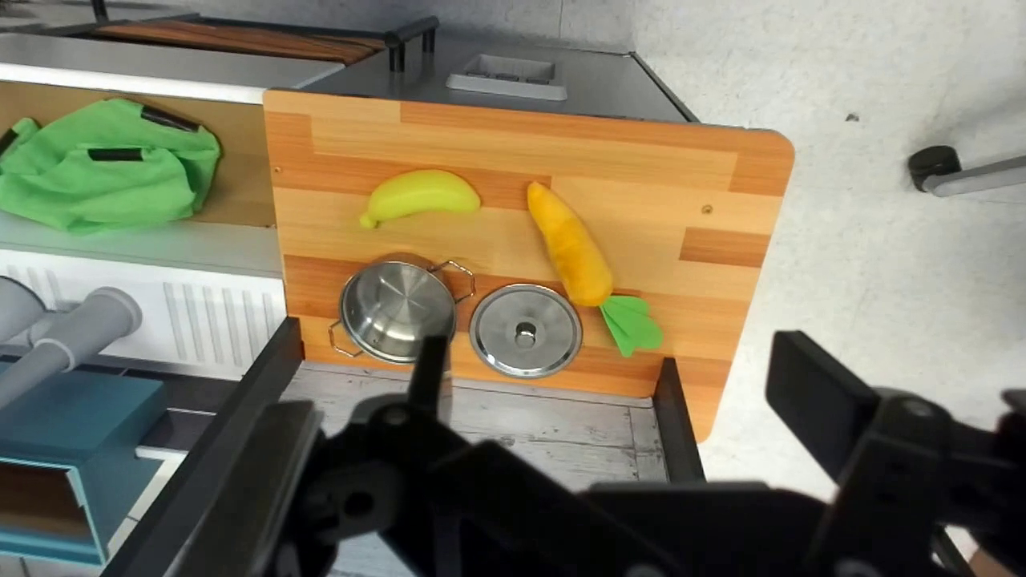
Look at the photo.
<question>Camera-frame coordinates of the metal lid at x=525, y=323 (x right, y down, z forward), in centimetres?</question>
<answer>(1.0, 2.9, 51.0)</answer>
